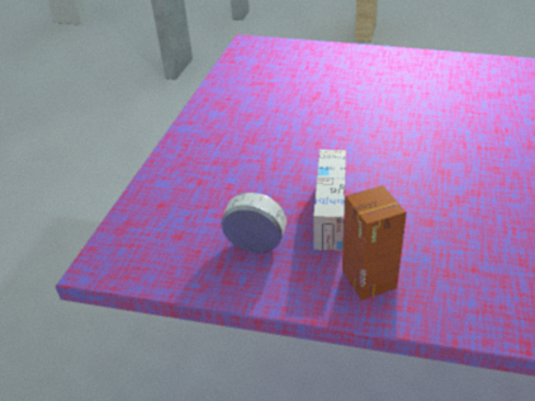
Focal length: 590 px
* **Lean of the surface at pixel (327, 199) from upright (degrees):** 90
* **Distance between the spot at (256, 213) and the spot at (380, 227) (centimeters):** 17.4
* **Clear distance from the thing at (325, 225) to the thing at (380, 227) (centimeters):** 3.5
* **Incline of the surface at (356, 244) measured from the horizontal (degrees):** 90
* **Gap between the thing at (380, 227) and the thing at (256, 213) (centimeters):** 8.5
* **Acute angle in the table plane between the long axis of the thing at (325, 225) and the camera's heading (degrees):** 10
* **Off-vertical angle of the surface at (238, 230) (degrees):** 0
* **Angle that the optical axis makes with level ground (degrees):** 39
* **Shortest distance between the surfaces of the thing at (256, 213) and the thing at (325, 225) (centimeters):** 3.8
